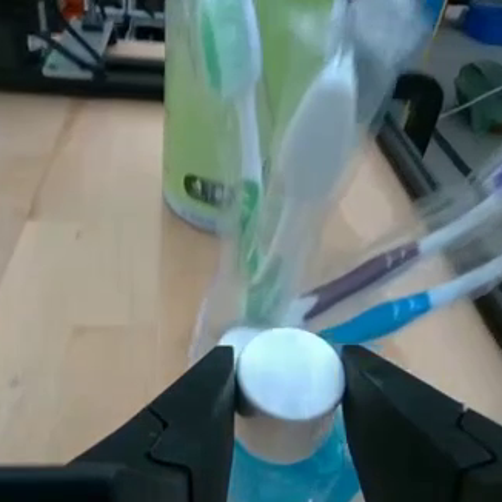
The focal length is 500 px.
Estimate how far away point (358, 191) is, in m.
0.422
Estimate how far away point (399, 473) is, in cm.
7.4
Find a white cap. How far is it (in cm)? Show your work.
Location: (288, 364)
Edge pixels: (290, 328), (290, 462)
Span in the image = 462 - 328 = 134 px
Real span ≈ 2.7 cm
Distance from the camera = focal length * real span / span in the image = 500 * 2.7 / 134 = 10.1 cm
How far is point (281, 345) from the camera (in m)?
0.103
